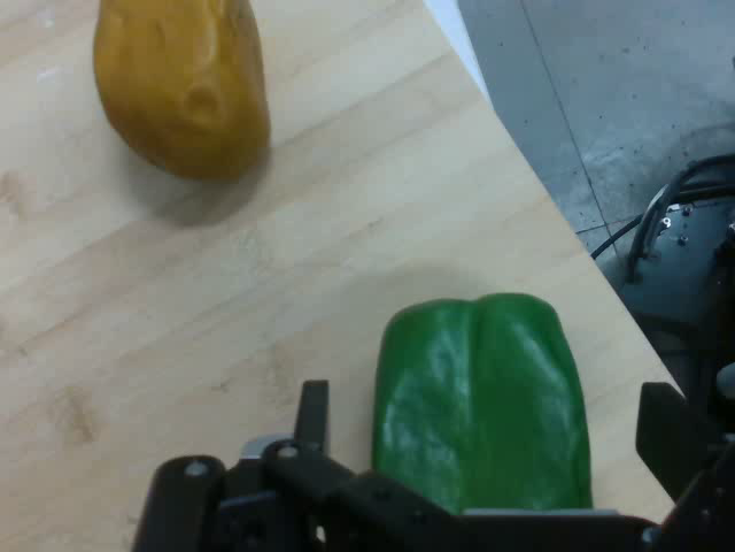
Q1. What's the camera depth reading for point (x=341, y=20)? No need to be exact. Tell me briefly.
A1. Maybe 291 millimetres.

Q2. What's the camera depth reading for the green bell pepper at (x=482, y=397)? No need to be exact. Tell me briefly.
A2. Maybe 189 millimetres.

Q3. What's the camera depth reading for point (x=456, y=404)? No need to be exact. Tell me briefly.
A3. Maybe 189 millimetres.

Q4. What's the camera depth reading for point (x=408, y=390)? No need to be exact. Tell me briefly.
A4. Maybe 192 millimetres.

